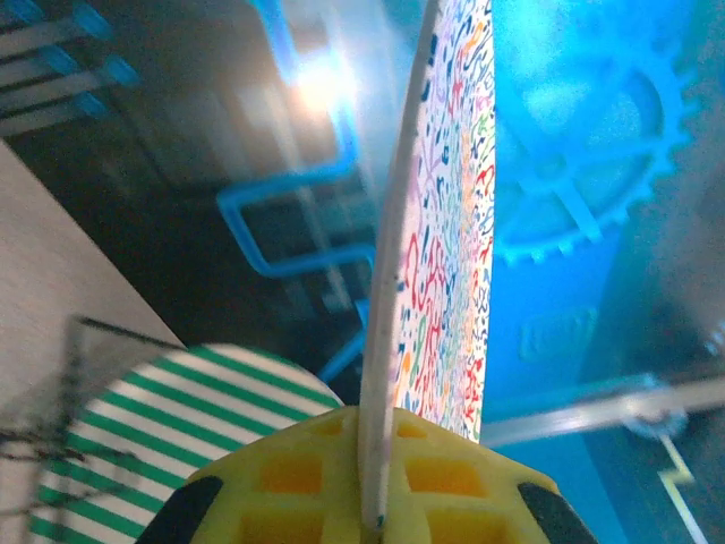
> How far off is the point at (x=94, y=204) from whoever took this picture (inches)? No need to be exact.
17 inches
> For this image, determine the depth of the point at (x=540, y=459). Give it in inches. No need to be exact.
33 inches
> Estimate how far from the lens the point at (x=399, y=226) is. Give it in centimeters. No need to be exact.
7 centimeters
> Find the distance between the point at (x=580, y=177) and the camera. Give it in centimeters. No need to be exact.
47 centimeters
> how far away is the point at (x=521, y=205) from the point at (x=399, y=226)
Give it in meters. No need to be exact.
0.46 meters
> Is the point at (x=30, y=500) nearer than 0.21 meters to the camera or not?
No
